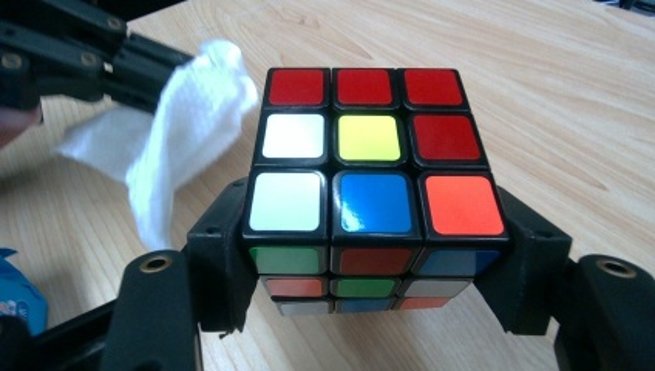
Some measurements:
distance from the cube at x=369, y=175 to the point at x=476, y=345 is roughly 10 cm
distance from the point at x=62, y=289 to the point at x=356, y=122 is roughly 18 cm
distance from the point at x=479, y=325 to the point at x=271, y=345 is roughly 9 cm
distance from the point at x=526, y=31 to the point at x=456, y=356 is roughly 26 cm
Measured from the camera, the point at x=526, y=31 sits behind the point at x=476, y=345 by 14 cm.
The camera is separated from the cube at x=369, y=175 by 7 cm.
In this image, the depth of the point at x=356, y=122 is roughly 8 cm.
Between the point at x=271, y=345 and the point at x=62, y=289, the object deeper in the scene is the point at x=62, y=289.
